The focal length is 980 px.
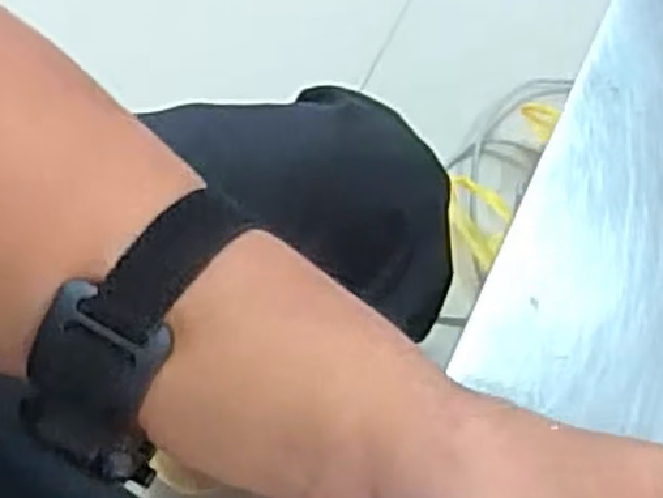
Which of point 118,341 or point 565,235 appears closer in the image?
point 118,341

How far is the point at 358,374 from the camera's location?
0.262m

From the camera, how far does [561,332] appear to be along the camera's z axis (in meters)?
0.381

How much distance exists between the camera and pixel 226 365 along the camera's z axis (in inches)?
10.53

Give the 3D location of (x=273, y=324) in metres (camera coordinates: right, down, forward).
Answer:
(-0.016, 0.021, 0.267)

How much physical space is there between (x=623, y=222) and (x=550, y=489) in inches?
7.77

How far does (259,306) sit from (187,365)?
0.085 ft

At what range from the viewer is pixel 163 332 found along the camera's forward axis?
0.898ft

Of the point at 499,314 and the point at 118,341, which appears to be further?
the point at 499,314

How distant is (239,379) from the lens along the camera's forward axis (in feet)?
0.876

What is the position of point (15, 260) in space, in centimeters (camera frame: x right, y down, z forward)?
(-8.8, 0.3, 27.7)

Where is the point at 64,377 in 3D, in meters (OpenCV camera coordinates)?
(-0.075, 0.036, 0.279)

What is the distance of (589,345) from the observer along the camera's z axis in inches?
14.96

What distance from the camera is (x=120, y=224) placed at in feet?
0.917

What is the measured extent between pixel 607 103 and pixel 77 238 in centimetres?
24.7

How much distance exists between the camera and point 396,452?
0.253 m

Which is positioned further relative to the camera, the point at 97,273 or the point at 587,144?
the point at 587,144

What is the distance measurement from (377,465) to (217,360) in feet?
0.172

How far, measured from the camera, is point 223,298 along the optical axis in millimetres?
273

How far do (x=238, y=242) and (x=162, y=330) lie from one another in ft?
0.114

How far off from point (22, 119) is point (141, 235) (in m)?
0.046
